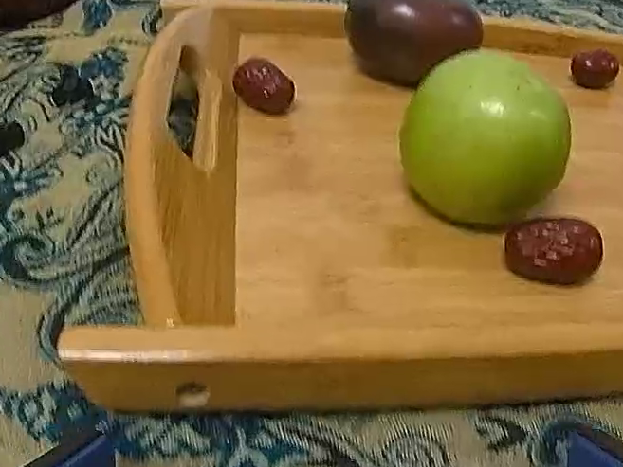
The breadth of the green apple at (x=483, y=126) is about 5.5 centimetres.
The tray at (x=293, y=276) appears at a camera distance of 21.8 centimetres.
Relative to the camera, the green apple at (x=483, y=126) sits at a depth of 21.9 centimetres.
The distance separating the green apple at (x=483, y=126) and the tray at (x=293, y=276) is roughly 7.6 centimetres.
